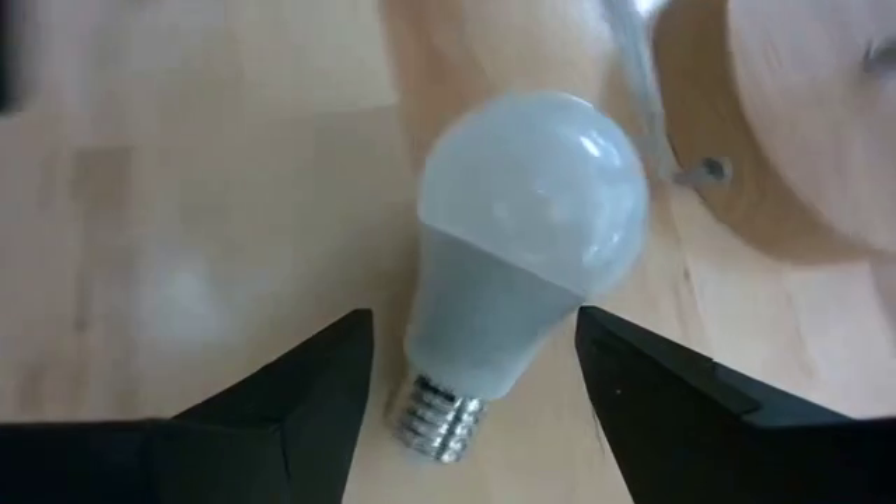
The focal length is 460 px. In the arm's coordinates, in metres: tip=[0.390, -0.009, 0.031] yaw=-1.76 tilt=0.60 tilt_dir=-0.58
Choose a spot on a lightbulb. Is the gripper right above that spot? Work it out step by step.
Lightbulb: at (525, 231)
Spot straight below the gripper: (483, 325)
Gap right in the image ≈ 0.006 m
Gap up in the image ≈ 0.022 m
Image right, in the arm's axes = (cos(yaw), sin(yaw)) = (cos(-1.76), sin(-1.76)) = (-0.188, -0.982)
Image up, in the arm's axes = (-sin(yaw), cos(yaw)) = (0.982, -0.188)
Move = gap right × image right + gap up × image up = 0.006 × (-0.188, -0.982) + 0.022 × (0.982, -0.188) = (0.020, -0.010) m
Goal = tip + move = (0.390, -0.009) + (0.020, -0.010) = (0.410, -0.019) m
Distance to move = √(0.020² + (-0.010)²) = 0.022 m
Lined up (within 0.02 m)? 0.022 ≥ 0.02, so no
